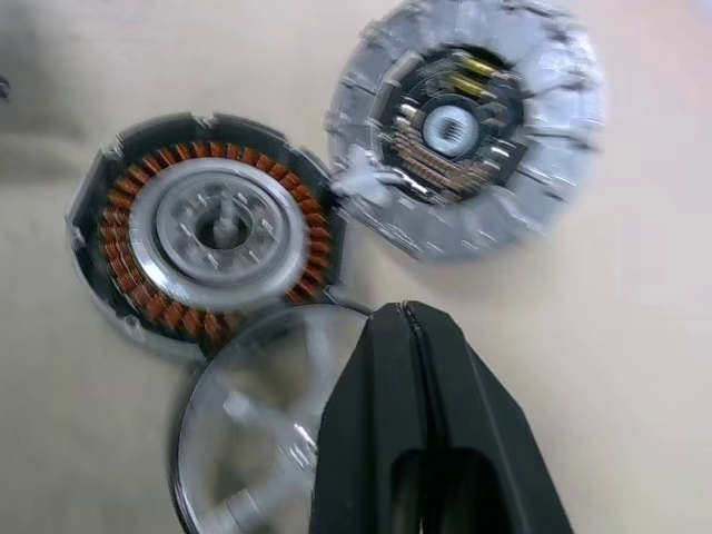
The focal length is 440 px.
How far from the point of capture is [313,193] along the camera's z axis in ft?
0.581

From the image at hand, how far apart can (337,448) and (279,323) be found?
3.50 inches

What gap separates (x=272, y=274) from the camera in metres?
0.154

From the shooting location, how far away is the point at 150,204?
15.0cm

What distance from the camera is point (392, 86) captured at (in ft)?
0.527

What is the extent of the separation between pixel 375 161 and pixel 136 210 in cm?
8.6

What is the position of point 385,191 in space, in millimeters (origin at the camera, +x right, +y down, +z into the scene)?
(12, -27, 163)

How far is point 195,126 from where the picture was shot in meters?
0.165

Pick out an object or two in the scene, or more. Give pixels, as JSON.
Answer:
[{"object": "spoked rotor", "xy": [250, 435]}]

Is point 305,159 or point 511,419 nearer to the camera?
point 511,419

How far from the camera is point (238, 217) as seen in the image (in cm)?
15.9

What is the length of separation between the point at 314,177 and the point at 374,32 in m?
0.057

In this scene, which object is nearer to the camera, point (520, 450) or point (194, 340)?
point (520, 450)

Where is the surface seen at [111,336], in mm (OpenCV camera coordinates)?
(-82, 24, 150)

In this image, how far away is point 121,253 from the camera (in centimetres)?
14.1

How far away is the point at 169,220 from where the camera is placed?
0.149 m

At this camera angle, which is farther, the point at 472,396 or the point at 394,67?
the point at 394,67

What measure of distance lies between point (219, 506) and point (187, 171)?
113mm
